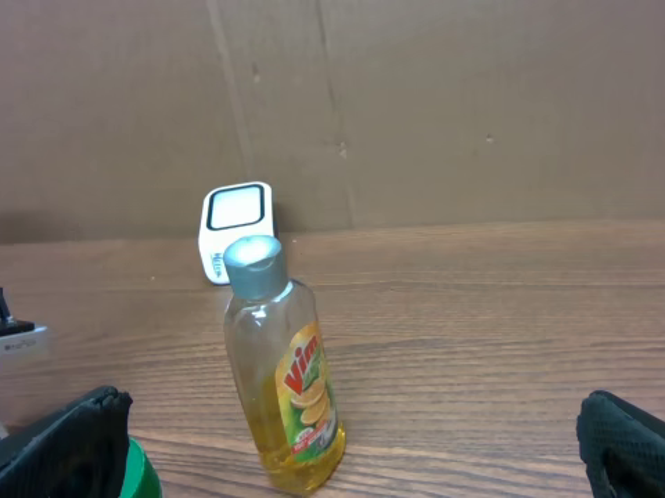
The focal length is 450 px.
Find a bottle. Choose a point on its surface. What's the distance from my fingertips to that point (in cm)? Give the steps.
Where the fingertips would meet: at (363, 411), depth ~ 9.5 cm
Bottle: at (272, 325), depth ~ 24.0 cm
Ahead = object depth - fingertip depth = 24.0 - 9.5 = 14.5 cm
Right of the fingertips ~ -4.9 cm
Down from the fingertips ~ 0.7 cm
Total distance = sqrt(ahead**2 + right**2 + down**2) = sqrt(14.5**2 + (-4.9)**2 + 0.7**2) = 15.3 cm
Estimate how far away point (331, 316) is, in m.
0.458
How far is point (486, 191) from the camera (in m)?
0.596
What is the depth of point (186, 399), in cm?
37.5
